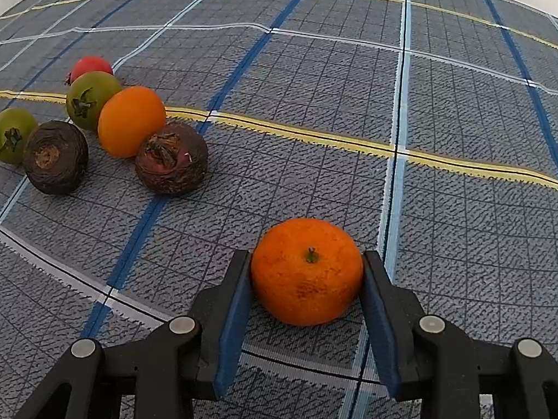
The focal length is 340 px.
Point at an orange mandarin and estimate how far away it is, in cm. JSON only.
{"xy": [307, 269], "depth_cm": 9.9}
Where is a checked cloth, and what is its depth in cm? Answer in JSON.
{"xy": [471, 130], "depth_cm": 17.6}
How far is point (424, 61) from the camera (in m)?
0.222
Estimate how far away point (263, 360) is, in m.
0.104
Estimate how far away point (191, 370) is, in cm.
6.4
